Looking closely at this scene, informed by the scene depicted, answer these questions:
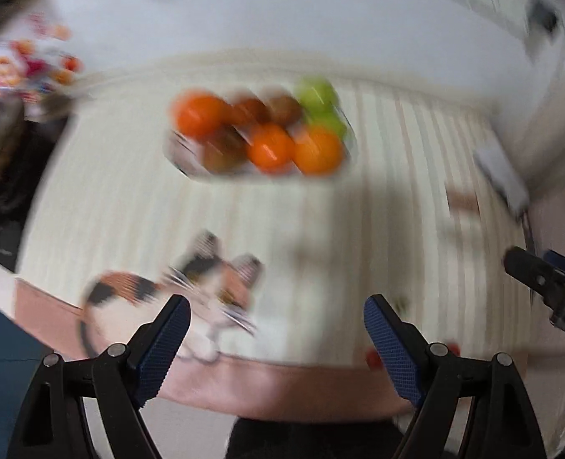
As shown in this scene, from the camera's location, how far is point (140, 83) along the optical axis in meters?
0.420

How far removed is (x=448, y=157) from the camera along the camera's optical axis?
0.364 m

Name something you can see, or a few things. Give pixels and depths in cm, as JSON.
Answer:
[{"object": "shallow tray", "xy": [187, 163], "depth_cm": 33.3}, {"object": "striped tablecloth", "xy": [399, 194], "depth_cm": 33.8}, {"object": "printed cat", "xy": [203, 304], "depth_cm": 28.8}]

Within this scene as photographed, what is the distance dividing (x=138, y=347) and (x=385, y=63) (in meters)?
0.511

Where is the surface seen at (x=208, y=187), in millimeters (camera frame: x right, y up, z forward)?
(-102, 58, 339)

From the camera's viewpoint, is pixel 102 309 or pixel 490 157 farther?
pixel 490 157

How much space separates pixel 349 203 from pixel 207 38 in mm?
375

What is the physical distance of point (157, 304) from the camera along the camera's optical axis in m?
0.286

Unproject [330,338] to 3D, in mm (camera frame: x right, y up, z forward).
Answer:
(56, -127, 276)

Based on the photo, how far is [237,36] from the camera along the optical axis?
0.342 meters

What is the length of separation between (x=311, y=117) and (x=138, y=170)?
0.276 m

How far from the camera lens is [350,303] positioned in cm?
28.9

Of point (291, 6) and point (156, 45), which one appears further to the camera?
point (156, 45)

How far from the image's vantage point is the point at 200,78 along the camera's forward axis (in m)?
0.420

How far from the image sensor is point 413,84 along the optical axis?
38.6 cm

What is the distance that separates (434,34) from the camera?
275mm

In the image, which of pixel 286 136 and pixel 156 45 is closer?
pixel 286 136

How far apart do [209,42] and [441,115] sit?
18.15 inches
